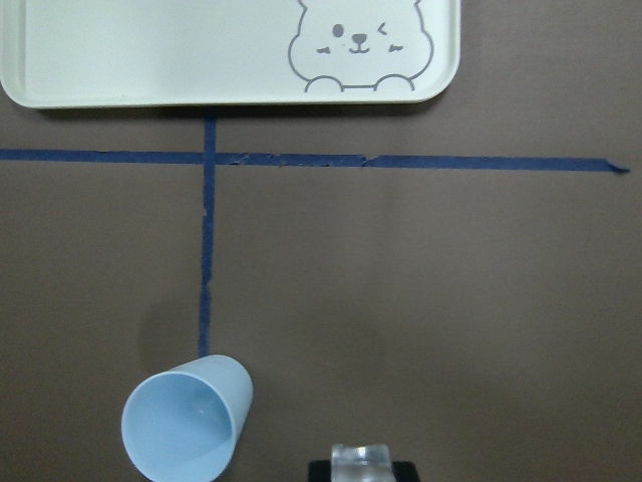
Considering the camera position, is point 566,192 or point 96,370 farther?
point 96,370

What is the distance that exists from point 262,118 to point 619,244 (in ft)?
0.94

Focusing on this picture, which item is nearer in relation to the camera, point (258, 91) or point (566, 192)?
point (566, 192)

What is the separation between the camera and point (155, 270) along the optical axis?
0.39m

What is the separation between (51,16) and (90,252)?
0.20 meters

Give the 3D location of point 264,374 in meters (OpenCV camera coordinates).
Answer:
(-0.047, 0.109, 0.376)

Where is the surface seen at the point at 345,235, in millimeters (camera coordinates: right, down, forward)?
(18, -3, 367)

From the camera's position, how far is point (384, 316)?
1.193ft

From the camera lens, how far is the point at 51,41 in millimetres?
394

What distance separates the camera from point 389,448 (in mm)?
362

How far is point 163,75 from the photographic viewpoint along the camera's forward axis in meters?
0.38

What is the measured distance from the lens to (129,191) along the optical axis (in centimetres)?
38.9

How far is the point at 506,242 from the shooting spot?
352 millimetres

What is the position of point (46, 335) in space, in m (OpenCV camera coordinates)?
(-0.238, 0.083, 0.400)

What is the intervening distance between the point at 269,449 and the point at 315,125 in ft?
0.87

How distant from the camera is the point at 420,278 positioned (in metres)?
0.36

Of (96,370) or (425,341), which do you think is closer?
(425,341)

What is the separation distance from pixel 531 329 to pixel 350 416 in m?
0.15

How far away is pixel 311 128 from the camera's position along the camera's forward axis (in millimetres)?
369

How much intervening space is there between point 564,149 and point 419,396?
8.53 inches

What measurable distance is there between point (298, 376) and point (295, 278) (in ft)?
0.26
